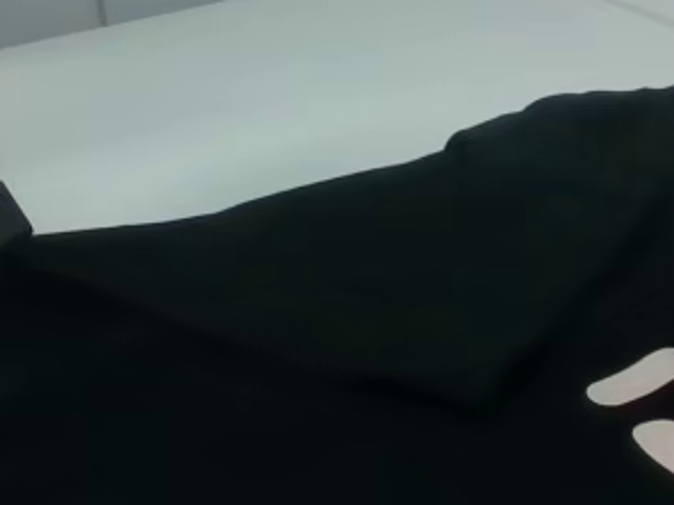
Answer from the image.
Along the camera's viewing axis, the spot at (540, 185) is 50.0 centimeters out.
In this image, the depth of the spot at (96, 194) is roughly 53.7 centimeters.
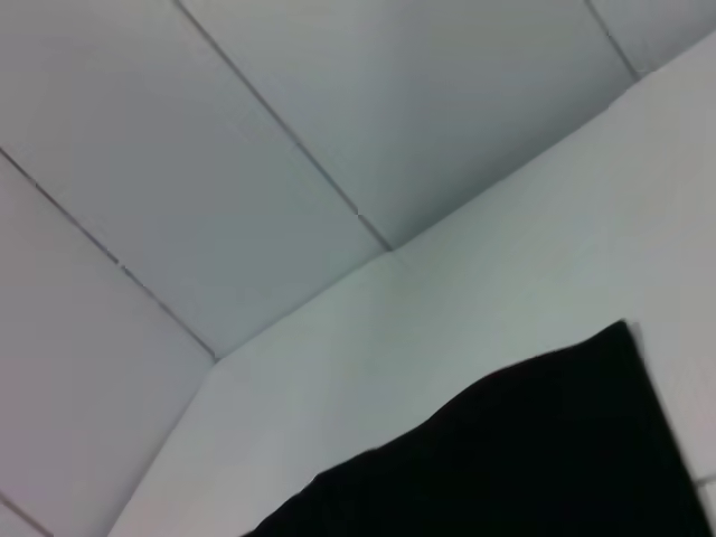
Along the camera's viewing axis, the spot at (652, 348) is 43.5 centimeters out.
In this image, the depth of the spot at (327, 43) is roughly 84.2 centimeters.
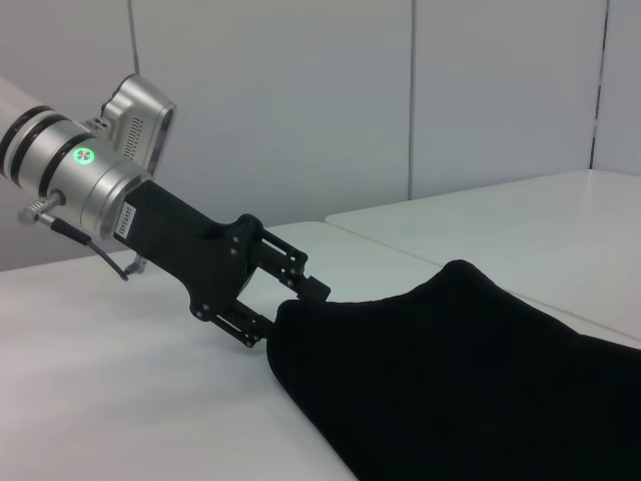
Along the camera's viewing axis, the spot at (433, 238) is 73.3 centimeters out.
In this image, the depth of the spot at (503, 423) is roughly 35.6 centimeters.
